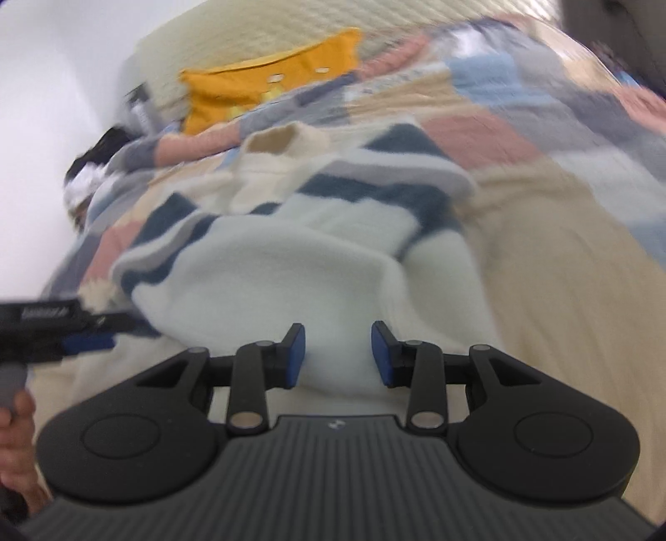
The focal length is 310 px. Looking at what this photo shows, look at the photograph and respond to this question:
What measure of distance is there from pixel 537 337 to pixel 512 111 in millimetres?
447

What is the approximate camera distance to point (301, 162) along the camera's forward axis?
439 mm

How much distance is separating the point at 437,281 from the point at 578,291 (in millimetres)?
126

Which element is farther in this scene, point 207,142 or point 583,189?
point 207,142

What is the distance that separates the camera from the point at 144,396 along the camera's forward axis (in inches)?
2.25

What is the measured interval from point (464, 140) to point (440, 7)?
82.3 centimetres

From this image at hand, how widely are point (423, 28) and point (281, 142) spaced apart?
0.826 metres

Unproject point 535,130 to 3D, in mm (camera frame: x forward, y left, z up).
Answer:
(383, -312, 202)

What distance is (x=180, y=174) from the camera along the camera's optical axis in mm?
663

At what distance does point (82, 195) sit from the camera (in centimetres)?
90.8

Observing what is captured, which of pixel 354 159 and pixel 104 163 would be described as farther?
pixel 104 163

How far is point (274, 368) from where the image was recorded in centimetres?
9.2

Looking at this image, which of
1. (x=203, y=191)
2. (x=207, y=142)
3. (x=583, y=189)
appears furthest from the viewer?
(x=207, y=142)

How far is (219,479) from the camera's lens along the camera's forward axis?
3.9cm

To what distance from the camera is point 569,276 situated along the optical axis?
195 mm

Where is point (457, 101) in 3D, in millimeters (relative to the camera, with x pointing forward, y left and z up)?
(512, -232, 306)

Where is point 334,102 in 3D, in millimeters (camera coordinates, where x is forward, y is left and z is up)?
(630, 10, 349)

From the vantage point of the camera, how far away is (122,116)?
113.1 centimetres

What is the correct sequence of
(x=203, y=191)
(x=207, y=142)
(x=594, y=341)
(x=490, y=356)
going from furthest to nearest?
1. (x=207, y=142)
2. (x=203, y=191)
3. (x=594, y=341)
4. (x=490, y=356)

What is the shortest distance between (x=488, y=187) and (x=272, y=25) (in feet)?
3.303

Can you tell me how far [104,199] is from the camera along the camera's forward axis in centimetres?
69.3

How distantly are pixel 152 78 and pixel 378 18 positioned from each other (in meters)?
0.929

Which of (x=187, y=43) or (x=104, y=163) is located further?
(x=104, y=163)
